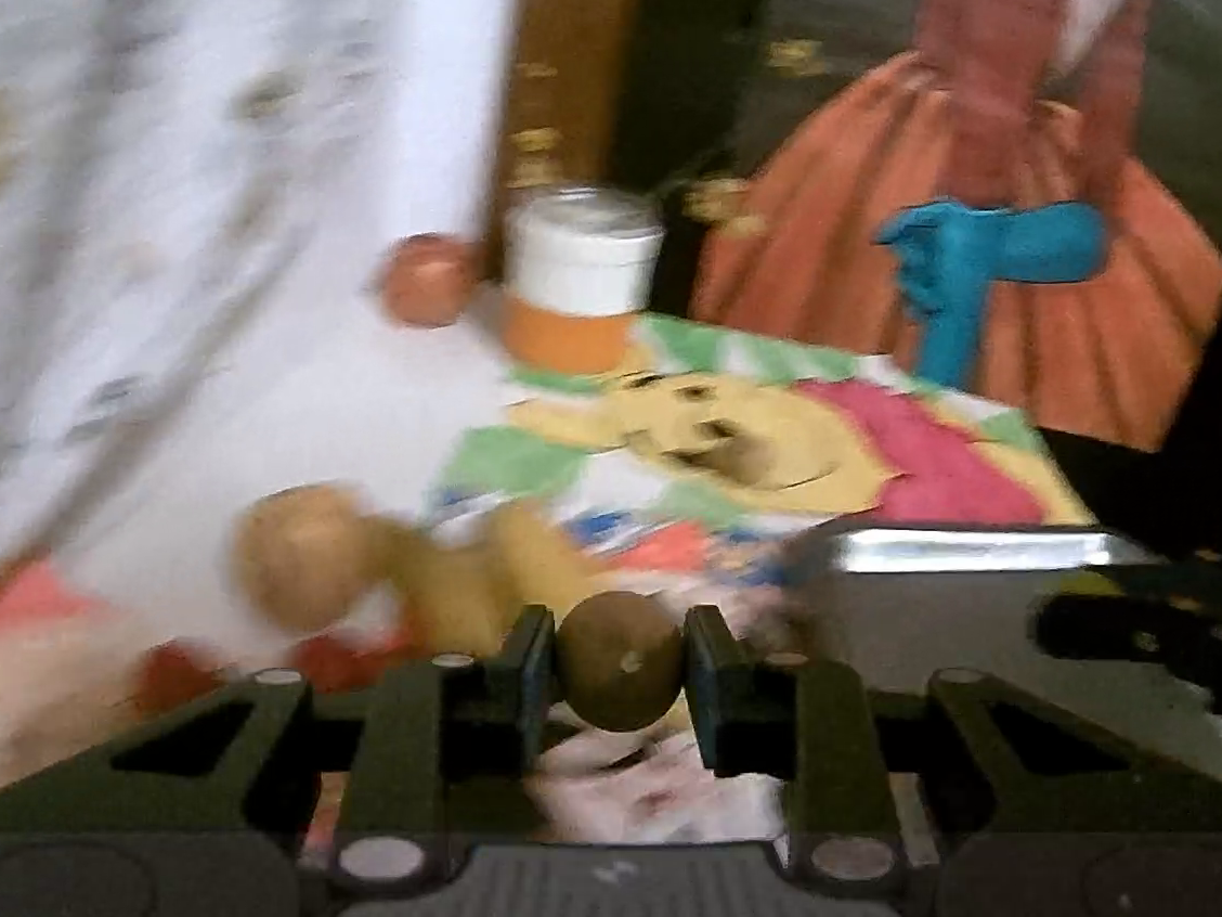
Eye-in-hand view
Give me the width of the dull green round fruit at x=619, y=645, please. approx. 2.0 cm
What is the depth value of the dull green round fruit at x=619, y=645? approx. 12.6 cm
